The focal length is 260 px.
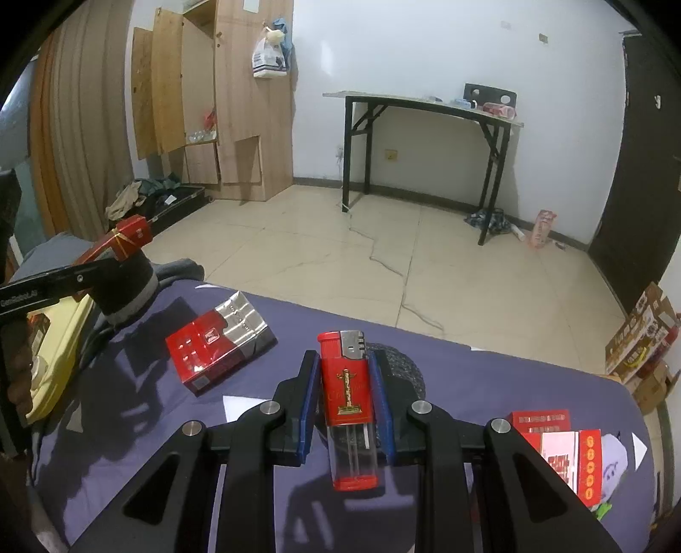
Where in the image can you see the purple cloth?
(128,426)

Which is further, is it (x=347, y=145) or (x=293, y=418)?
(x=347, y=145)

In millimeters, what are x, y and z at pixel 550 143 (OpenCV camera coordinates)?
(1586, -1098, 1375)

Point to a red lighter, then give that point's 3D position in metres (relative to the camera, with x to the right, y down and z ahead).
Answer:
[347,404], at (0.001, 0.048, 0.102)

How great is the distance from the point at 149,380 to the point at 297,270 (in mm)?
1250

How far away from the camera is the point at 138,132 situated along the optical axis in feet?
4.249

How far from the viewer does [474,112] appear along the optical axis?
1.208 metres

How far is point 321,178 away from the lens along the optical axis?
7.234 ft

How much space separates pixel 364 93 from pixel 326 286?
1343mm

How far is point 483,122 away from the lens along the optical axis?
4.379ft

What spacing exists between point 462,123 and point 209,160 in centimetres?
191.1

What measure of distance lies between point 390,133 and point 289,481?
218.2 cm

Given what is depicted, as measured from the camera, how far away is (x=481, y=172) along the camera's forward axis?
5.876 ft

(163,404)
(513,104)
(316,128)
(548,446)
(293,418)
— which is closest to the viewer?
(293,418)

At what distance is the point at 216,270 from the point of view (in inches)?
53.98

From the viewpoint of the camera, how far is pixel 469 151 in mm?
1718

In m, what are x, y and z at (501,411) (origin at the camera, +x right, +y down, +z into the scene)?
(0.120, 0.095, 0.163)

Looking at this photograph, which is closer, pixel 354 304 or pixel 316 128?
pixel 354 304

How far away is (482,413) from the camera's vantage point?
6.45 inches
